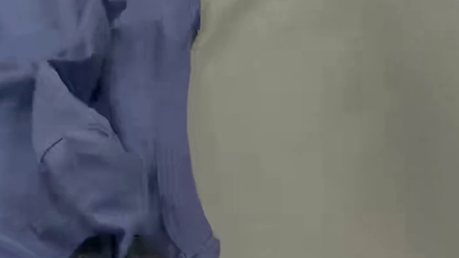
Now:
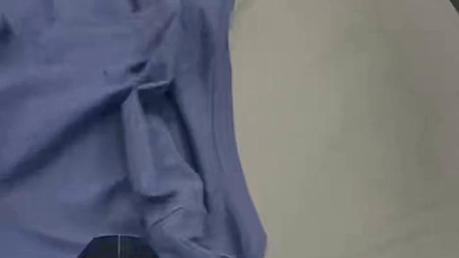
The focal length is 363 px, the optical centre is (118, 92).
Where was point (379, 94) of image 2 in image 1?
[386, 149]
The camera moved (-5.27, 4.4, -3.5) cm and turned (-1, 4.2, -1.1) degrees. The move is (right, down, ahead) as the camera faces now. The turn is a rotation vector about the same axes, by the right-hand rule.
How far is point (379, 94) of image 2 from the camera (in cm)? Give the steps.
Same point in image 1: (386, 149)
Lens distortion: too large to triangulate
Estimated depth ≈ 29.4 cm
